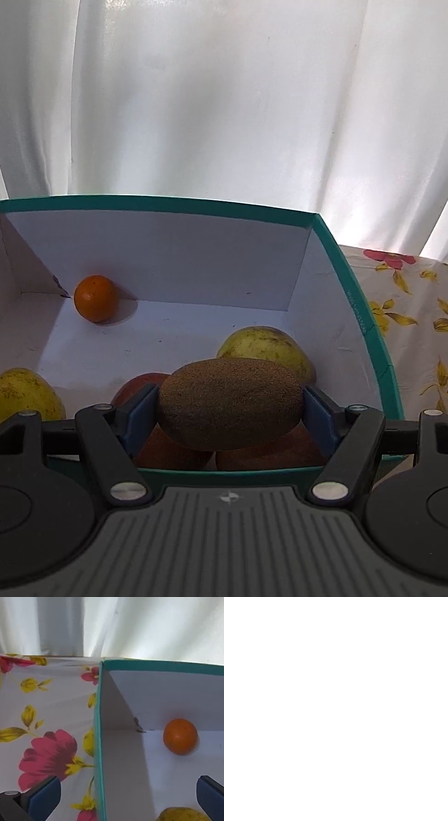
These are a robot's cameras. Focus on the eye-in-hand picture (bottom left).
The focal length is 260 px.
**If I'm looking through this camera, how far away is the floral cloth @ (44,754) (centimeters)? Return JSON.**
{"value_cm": 29.1}

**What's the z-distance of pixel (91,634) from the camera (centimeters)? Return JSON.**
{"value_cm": 39.3}

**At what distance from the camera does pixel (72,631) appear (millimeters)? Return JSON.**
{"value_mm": 377}

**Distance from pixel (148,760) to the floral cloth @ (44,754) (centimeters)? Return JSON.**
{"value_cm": 12.2}

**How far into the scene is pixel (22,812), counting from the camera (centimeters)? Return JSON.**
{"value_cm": 8.1}

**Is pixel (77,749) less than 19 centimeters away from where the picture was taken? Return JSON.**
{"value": false}

